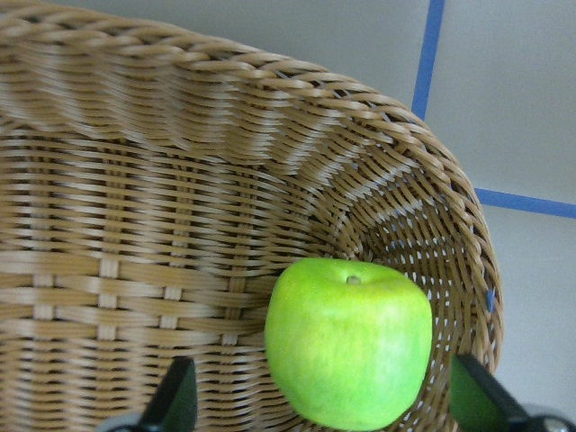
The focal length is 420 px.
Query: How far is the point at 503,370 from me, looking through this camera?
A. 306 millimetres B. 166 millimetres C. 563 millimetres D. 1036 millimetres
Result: A. 306 millimetres
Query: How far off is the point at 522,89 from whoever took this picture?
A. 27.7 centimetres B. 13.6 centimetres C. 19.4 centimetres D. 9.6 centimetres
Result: A. 27.7 centimetres
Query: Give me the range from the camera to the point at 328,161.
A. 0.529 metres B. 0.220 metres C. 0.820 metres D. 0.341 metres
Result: B. 0.220 metres
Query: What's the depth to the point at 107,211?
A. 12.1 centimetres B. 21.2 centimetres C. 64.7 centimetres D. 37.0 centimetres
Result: B. 21.2 centimetres
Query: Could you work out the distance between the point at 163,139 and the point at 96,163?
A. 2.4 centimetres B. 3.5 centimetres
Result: B. 3.5 centimetres
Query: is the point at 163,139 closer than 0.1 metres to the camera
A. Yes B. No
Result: B. No
